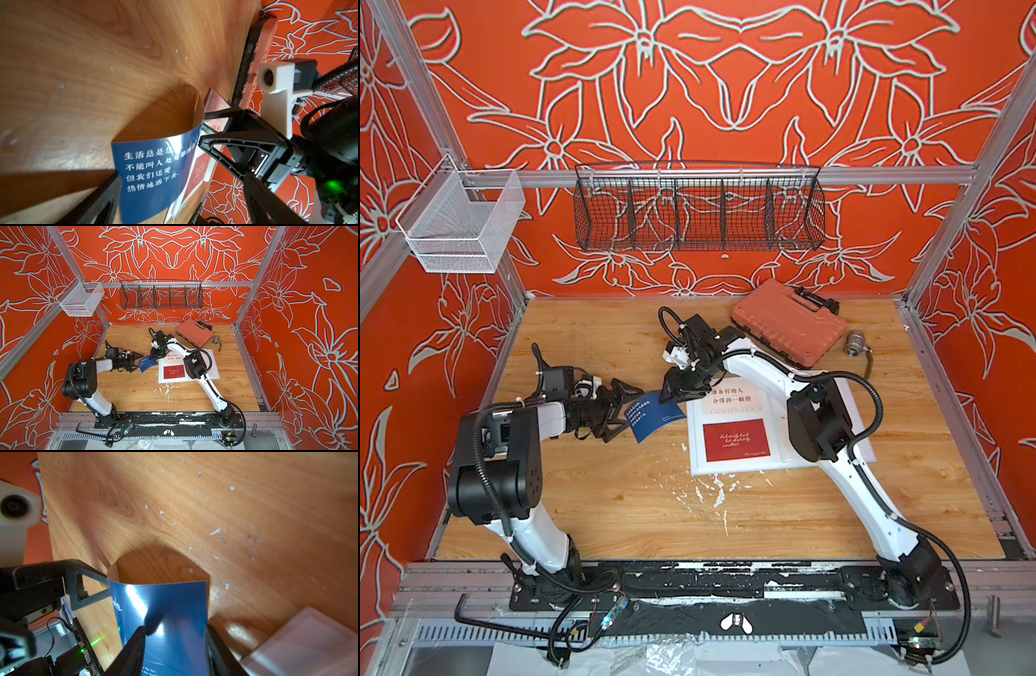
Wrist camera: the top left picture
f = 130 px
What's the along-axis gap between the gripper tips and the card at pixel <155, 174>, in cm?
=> 0.7
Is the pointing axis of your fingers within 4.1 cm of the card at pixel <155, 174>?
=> yes
